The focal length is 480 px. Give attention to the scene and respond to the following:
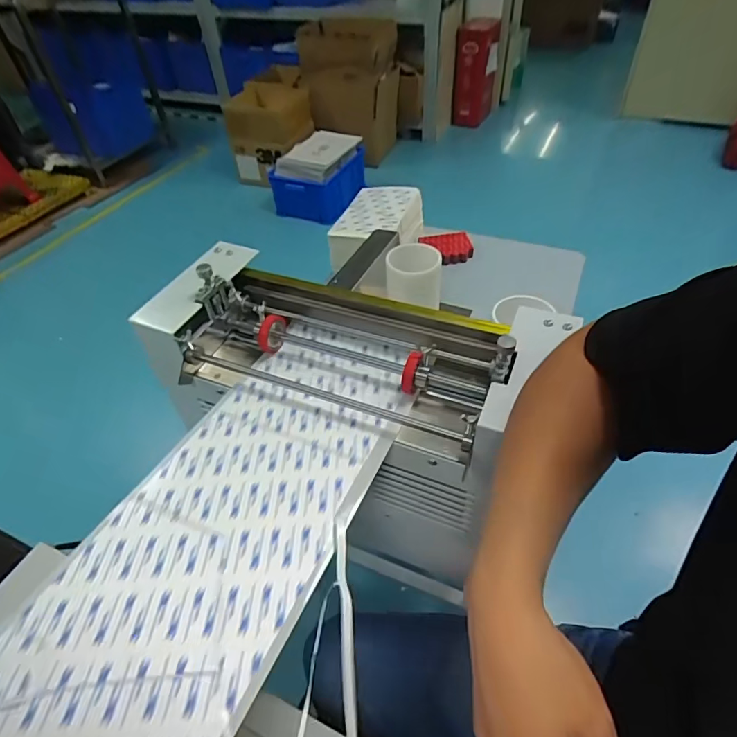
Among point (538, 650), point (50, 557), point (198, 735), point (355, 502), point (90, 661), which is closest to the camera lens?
point (538, 650)

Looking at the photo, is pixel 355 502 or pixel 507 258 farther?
pixel 507 258

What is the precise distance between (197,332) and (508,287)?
0.794 m

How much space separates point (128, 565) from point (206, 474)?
0.103 meters

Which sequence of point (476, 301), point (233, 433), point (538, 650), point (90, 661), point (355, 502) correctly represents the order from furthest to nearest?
point (476, 301), point (233, 433), point (355, 502), point (90, 661), point (538, 650)

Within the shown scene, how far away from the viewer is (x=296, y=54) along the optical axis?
236.7cm

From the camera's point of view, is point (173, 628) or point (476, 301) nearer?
point (173, 628)

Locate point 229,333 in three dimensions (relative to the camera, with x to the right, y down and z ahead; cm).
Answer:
(-19.1, -4.8, 65.8)

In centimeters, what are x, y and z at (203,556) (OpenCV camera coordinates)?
(-14.3, 16.3, 41.5)

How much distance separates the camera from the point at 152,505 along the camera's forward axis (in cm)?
45.7

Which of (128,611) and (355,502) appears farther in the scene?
(355,502)

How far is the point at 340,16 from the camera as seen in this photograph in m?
2.151

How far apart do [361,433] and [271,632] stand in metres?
0.214

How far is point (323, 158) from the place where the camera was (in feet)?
6.695

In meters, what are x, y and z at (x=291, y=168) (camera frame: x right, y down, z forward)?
(-0.334, -0.864, 2.072)

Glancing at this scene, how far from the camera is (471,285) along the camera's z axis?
1.132 m

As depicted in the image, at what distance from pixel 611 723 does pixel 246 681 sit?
0.237m

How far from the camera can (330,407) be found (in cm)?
54.9

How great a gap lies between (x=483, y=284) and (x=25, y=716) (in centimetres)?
105.4

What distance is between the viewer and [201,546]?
1.384ft

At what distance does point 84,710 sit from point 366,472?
277 millimetres

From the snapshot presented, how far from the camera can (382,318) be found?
23.78 inches

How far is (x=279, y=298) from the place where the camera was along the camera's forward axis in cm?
64.7
